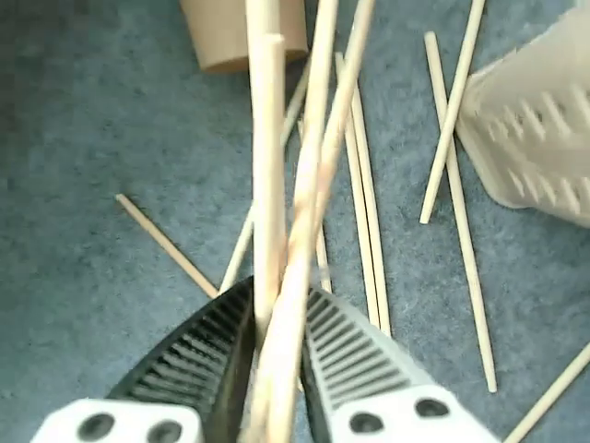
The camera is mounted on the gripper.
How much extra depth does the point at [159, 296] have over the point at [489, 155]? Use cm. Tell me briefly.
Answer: The gap is 6.8 centimeters.
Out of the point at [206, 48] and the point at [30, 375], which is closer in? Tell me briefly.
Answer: The point at [206, 48] is closest.
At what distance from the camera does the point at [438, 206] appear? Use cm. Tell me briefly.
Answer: I'd estimate 22.7 centimeters.
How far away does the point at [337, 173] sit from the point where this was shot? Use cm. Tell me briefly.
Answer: 23.4 centimeters.
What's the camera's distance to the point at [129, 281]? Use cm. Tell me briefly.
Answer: Roughly 26.8 centimeters.
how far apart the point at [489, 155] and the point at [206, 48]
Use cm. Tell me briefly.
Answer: Best guess: 14.1 centimeters.
